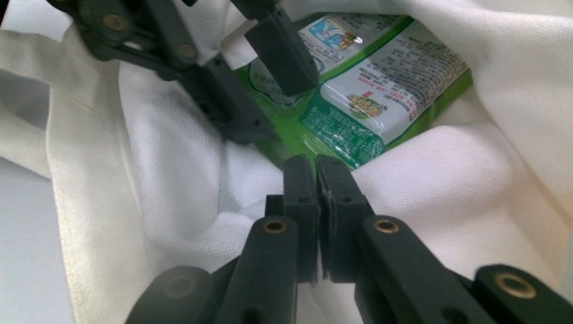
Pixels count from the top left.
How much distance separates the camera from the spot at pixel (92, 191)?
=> around 12.3 cm
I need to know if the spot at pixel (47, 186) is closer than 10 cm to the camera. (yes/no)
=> no
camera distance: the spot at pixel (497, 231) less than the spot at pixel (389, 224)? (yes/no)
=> no
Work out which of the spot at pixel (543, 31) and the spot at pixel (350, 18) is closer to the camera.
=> the spot at pixel (543, 31)
